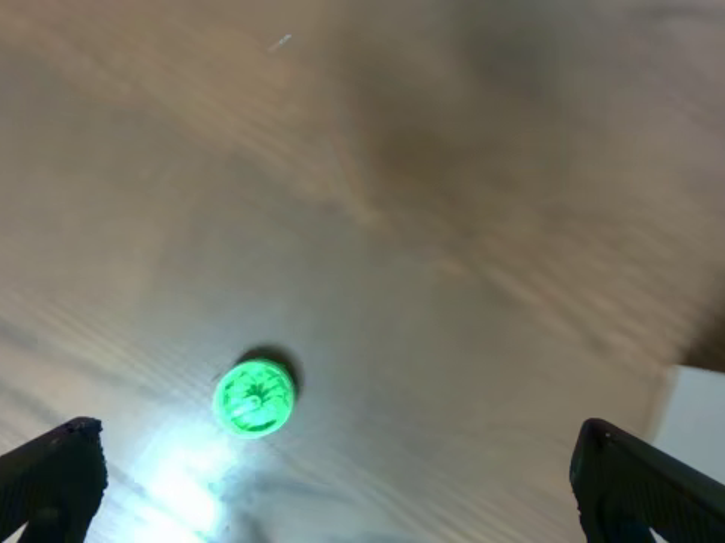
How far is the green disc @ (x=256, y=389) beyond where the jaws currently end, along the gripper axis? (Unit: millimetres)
Close to 194 mm.

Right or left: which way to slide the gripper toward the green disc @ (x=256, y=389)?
Left for the green disc @ (x=256, y=389).

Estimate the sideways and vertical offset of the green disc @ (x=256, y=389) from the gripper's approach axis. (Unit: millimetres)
Move the gripper 51 mm to the left and 147 mm down.

